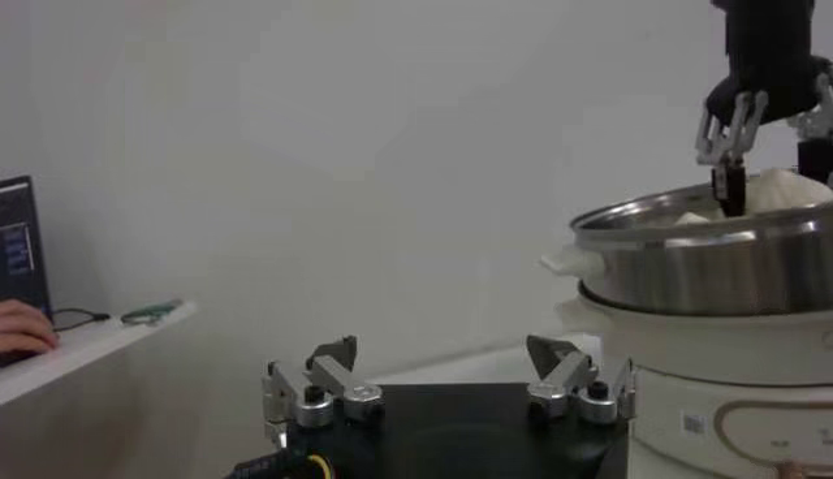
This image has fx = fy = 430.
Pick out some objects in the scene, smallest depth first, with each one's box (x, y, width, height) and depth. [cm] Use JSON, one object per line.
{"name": "white electric cooker", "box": [544, 185, 289, 294], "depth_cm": 30.9}
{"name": "stainless steel steamer pot", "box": [567, 185, 266, 131], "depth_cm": 34.8}
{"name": "black laptop", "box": [0, 177, 52, 141], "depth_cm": 68.9}

